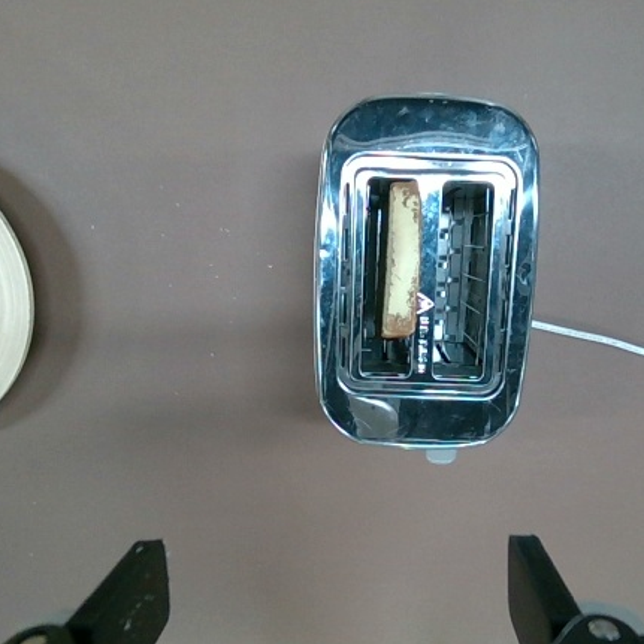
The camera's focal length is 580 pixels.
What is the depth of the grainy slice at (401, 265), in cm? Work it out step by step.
Real size ≈ 11.0 cm
Endpoints: (398, 339), (406, 180)
Size in the image = √((406 - 398)² + (339 - 180)²) = 159 px
Distance = focal length · real size / size in the image = 580 · 11.0 / 159 = 40.1 cm
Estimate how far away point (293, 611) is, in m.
0.646
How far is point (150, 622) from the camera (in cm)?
13.9
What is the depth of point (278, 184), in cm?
56.9
